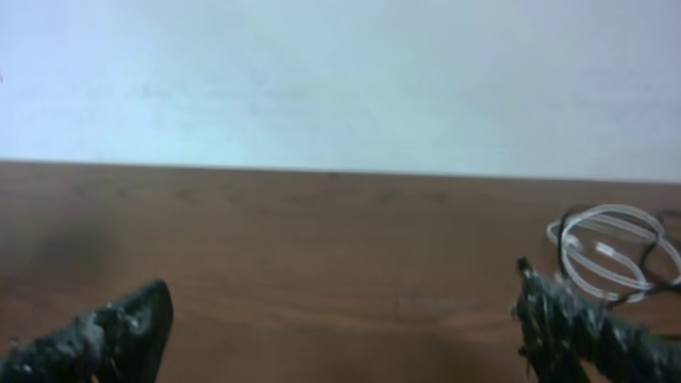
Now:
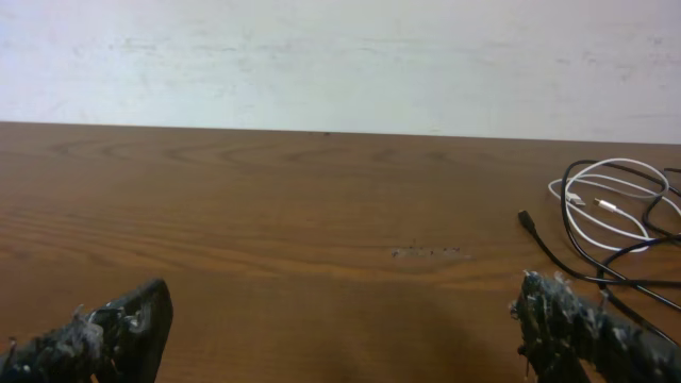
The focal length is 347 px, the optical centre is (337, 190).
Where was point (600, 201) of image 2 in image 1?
[598, 247]
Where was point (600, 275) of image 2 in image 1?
hidden
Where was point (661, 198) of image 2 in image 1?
[657, 243]
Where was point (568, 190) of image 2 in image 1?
[566, 235]
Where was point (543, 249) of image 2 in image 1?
hidden
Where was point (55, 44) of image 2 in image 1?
[77, 90]
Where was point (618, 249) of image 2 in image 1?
[615, 299]
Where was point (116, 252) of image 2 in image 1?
hidden
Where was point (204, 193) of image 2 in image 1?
[215, 236]
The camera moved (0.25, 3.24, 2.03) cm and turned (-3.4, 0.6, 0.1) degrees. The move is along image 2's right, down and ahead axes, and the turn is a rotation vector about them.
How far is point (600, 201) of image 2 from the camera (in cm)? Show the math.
Match in image 1: (598, 247)
Lens distortion: small
Without the rotation = (598, 247) rotated by (3.4, -0.6, -0.1) degrees = (590, 225)
Parallax in y = 225 − 201 = 24 px
Pixels from centre = 225 − 190 = 35 px
Depth = (focal length × move down − pixels from centre × move ahead) ÷ parallax = (347 × 3.24 − 35 × 2.03) ÷ 24 = (1124.28 − 71.05) ÷ 24 = 1053.23 ÷ 24 = 43.9 cm
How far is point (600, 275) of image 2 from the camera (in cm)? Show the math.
Match in image 1: hidden, so can't triangulate
Estimated depth ≈ 32.8 cm
